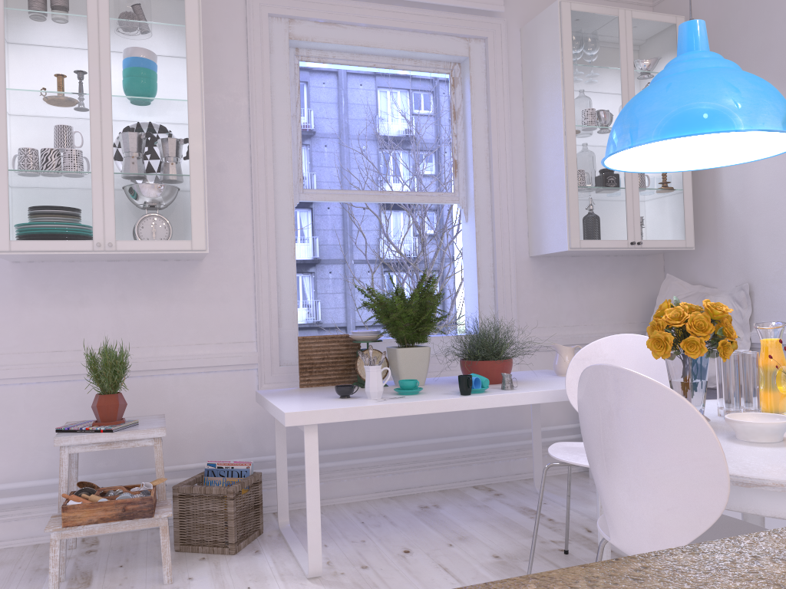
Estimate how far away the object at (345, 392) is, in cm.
271.9
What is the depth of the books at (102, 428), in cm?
270.2
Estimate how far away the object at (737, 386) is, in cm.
192.7
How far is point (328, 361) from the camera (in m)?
3.158
